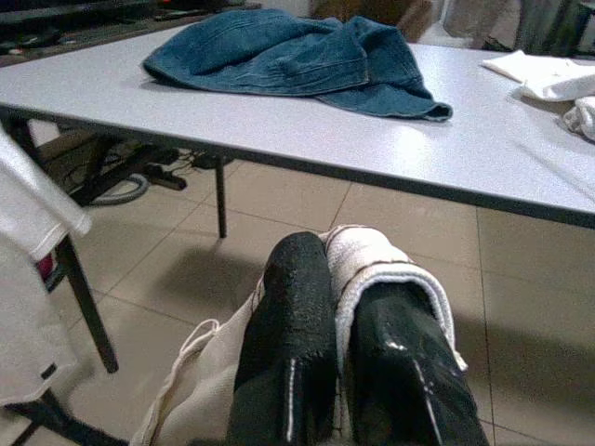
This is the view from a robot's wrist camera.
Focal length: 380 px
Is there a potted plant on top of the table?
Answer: No, there isn't.
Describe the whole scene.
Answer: A dark gripper holds a piece of cream-white fabric in front of a light-topped table with dark legs. A crumpled blue garment lies on the table, with white fabric at its right side. More pale fabric hangs at the left, and there are cables and a grey hose on the tiled floor beyond.
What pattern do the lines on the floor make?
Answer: Thin, darker lines divide the floor into large tiles.
Tell me how far it is between pixel column 68, row 261 and the cream-white garment near column 389, row 266.
Answer: It comes to 79.6 centimeters.
